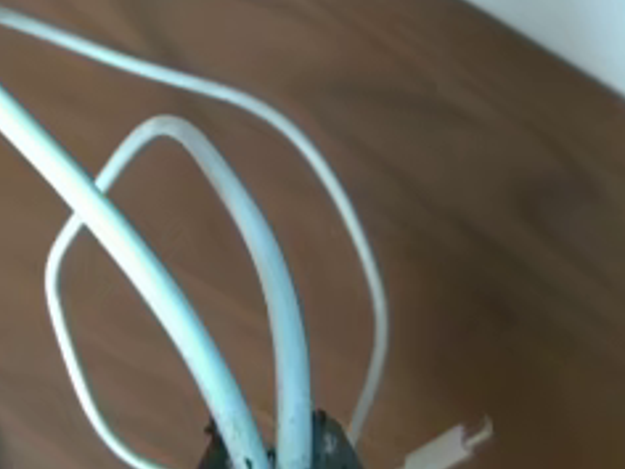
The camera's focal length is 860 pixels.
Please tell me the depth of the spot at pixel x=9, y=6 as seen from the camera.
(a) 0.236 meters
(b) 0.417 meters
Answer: b
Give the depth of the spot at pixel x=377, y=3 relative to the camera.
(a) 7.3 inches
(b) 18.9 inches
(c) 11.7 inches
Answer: b
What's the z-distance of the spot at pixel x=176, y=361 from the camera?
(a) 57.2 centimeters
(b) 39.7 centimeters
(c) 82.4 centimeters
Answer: b
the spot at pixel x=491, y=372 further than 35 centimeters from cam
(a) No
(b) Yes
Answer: b
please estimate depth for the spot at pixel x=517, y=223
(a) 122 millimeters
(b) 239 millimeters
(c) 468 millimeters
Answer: c
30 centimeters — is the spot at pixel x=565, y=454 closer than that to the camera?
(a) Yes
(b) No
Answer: b
